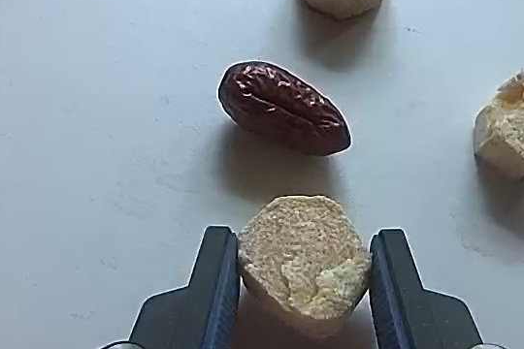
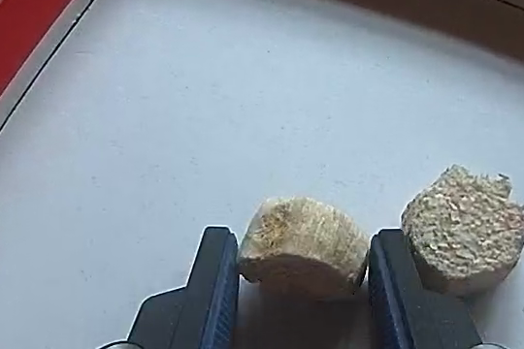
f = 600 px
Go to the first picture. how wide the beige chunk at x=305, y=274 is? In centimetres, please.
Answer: 2.7 centimetres
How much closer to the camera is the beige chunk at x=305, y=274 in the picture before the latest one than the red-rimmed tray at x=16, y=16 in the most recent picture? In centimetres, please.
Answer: 3.0 centimetres
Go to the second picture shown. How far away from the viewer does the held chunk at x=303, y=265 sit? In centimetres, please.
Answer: 10.8 centimetres
